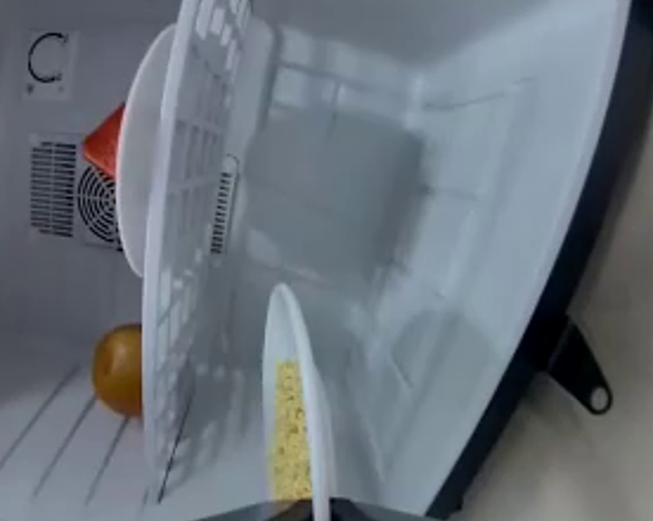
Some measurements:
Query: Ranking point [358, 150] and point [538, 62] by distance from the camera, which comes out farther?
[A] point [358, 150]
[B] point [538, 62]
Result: [A] point [358, 150]
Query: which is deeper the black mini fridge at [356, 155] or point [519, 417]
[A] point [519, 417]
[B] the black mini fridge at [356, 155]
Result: [B] the black mini fridge at [356, 155]
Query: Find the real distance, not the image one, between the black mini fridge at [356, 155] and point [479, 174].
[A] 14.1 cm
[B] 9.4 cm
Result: [A] 14.1 cm
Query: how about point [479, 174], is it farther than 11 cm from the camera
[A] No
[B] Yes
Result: [B] Yes
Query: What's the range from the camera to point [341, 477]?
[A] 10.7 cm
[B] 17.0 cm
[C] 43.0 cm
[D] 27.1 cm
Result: [D] 27.1 cm
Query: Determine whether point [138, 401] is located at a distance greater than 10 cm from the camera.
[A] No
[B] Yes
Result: [B] Yes
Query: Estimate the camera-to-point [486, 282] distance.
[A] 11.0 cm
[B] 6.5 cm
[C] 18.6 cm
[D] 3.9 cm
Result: [C] 18.6 cm
